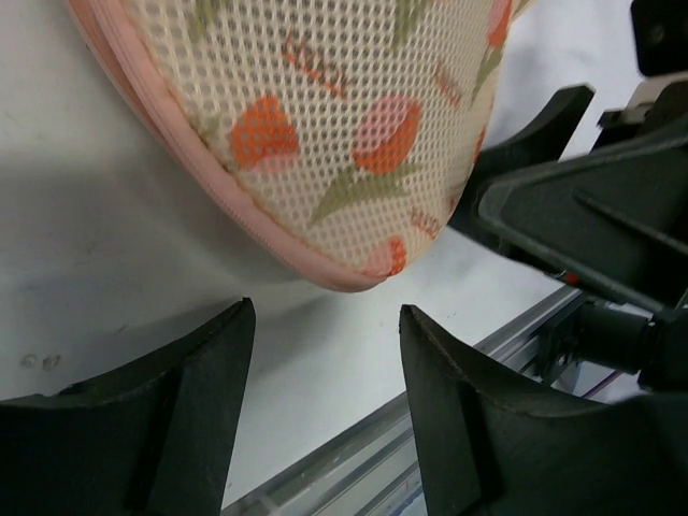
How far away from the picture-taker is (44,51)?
0.323ft

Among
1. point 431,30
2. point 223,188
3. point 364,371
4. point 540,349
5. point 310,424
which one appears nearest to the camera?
point 223,188

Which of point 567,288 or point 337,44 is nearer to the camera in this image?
point 337,44

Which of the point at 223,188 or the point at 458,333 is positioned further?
the point at 458,333

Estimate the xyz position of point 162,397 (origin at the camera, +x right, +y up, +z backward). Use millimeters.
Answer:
(-33, -25, -77)

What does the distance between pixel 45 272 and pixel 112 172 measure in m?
0.03

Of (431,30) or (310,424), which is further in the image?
(310,424)

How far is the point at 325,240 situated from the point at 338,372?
97 millimetres

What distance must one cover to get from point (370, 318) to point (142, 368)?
0.14 m

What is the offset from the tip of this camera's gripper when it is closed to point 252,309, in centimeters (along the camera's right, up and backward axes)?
(-2.6, 0.1, 0.2)

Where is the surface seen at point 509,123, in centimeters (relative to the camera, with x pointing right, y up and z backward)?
(11.1, 9.2, -27.9)

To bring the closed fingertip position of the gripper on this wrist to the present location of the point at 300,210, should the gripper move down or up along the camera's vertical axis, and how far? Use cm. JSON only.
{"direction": "up", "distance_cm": 3.2}

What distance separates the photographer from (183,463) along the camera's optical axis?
86 mm

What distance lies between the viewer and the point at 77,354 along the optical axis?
0.386ft

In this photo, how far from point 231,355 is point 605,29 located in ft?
1.46

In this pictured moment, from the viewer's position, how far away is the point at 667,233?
0.485 feet

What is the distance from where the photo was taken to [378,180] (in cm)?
13.5

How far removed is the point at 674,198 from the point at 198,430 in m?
0.17

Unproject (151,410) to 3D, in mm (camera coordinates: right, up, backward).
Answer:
(-33, -26, -72)

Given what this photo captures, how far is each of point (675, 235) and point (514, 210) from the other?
6.4 cm

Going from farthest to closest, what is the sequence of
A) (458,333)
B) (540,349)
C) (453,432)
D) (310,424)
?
(540,349)
(458,333)
(310,424)
(453,432)

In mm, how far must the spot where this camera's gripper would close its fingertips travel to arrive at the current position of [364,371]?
80

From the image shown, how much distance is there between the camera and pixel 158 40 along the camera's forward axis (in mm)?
86

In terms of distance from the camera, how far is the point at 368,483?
0.23 m

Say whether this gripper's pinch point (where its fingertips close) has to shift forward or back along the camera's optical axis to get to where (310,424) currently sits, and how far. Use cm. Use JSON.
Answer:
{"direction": "forward", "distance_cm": 4.5}

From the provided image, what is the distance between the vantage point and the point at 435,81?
0.449ft

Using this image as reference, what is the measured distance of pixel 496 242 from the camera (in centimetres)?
22.5
